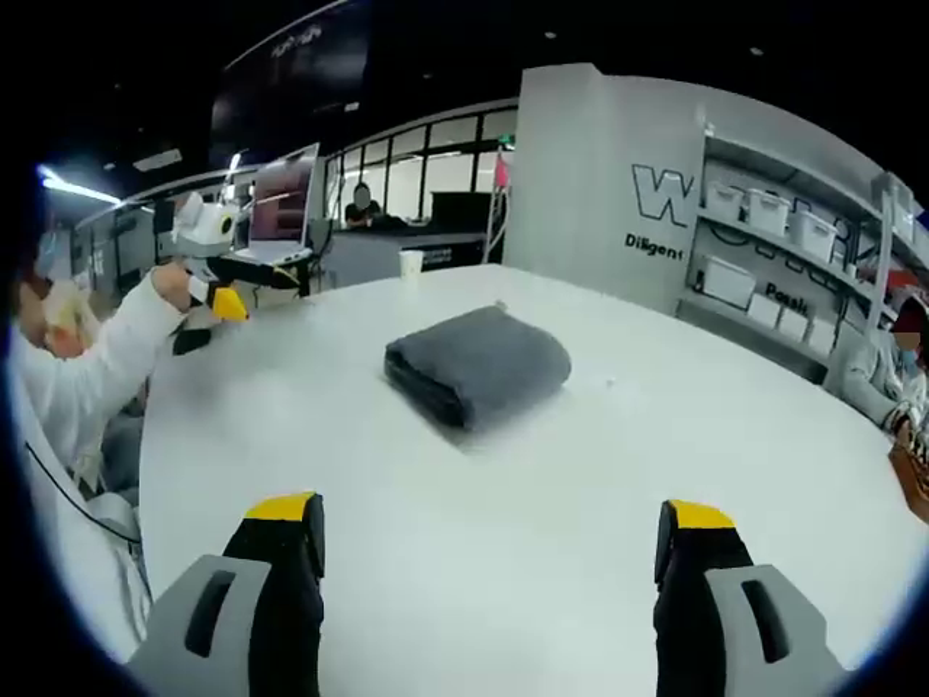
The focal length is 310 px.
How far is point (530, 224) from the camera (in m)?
2.65
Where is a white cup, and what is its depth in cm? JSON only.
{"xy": [411, 257], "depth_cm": 82.3}
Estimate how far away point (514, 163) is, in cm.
244.6
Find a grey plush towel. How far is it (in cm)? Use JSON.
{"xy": [482, 363], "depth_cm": 32.1}
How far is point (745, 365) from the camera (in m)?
0.57
